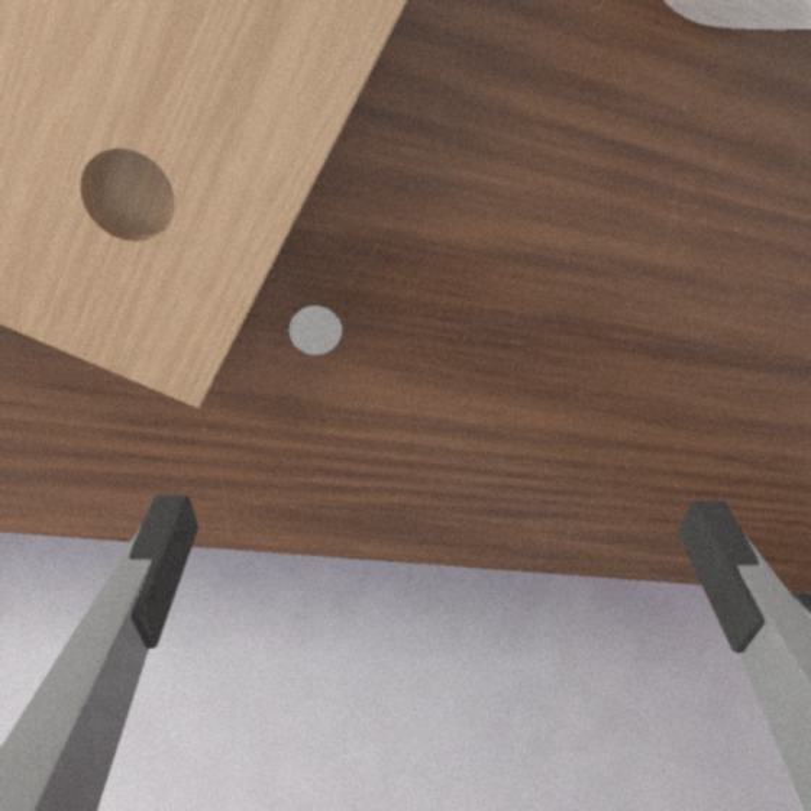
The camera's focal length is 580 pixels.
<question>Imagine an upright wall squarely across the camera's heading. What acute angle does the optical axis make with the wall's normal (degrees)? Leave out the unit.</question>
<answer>62</answer>
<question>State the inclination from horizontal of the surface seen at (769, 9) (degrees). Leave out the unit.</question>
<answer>86</answer>
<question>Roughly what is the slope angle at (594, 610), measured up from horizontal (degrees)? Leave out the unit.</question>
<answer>90</answer>
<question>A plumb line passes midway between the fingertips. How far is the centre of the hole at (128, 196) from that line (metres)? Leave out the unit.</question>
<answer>0.098</answer>
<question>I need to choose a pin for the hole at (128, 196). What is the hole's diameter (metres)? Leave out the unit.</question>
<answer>0.027</answer>
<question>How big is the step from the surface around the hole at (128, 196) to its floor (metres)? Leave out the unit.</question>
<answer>0.012</answer>
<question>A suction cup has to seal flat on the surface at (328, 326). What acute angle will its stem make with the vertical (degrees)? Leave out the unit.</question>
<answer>0</answer>
